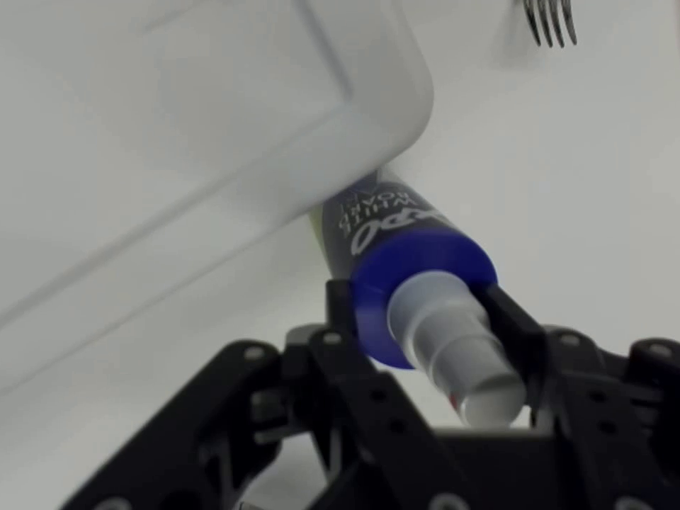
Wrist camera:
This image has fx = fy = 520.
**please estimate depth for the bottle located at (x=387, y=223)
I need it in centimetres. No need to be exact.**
18 centimetres

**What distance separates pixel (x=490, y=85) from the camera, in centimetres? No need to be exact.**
28 centimetres

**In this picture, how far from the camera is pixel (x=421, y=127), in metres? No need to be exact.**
0.17 metres

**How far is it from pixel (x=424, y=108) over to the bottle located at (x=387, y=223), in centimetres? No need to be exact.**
4 centimetres

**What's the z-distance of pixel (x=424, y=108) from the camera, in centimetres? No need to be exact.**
16 centimetres

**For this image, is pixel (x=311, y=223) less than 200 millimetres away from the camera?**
No

